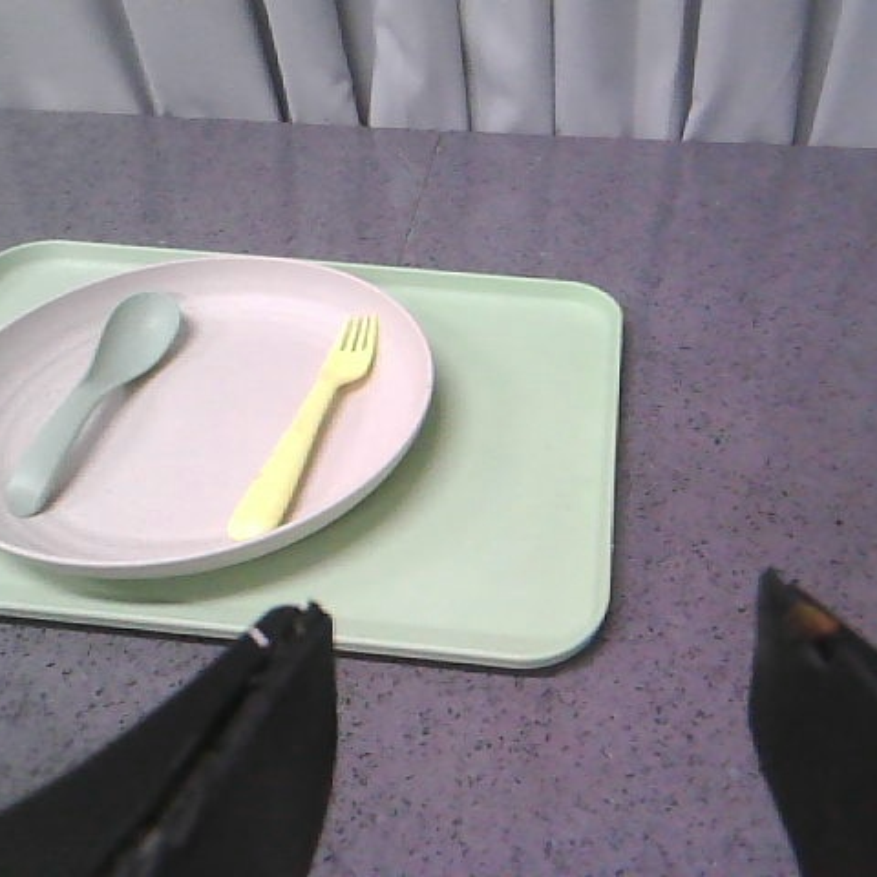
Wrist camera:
Question: how far do I still have to push forward to be even with the spoon at [86, 391]
[mm] Use a full sentence.
Answer: The fingertips would come level with the spoon at [86, 391] after a forward move of 327 mm.

Question: Is the tray at [510, 530] inside 500 mm of the manipulator's finger tips? (Y/N)
Answer: Y

Question: gap between jaw tips and the fork at [304, 452]? [mm] Use a full sentence.
Answer: From the end effector fingertips to the fork at [304, 452] it is 319 mm.

Question: so is the plate at [181, 412] left of the tool tip or what
(Y/N)
Answer: Y

Question: gripper pushed 200 mm where it points... still short of the plate at [181, 412]? (Y/N)
Answer: Y

